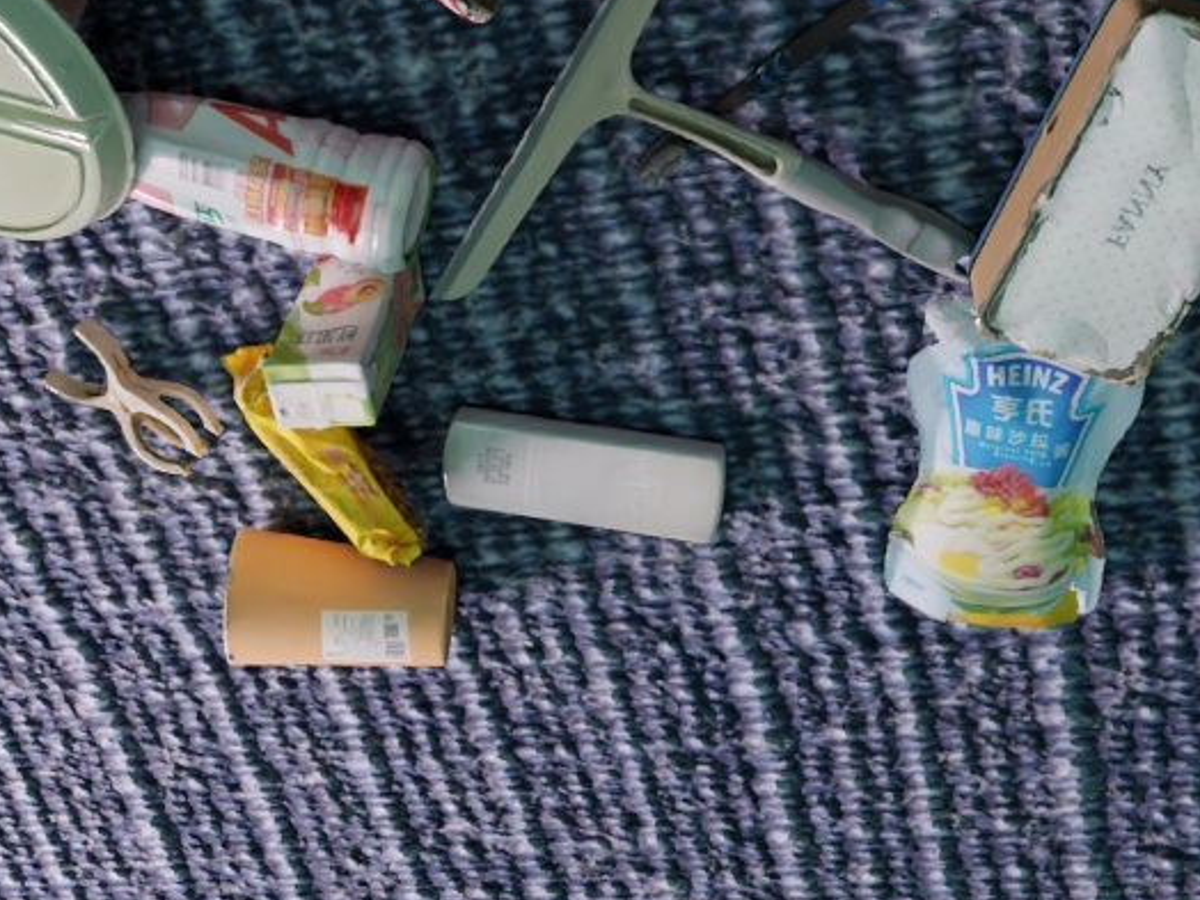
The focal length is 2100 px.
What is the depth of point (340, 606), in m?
1.140
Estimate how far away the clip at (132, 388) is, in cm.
116.5
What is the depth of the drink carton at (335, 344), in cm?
105.1
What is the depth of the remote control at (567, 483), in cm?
112.3
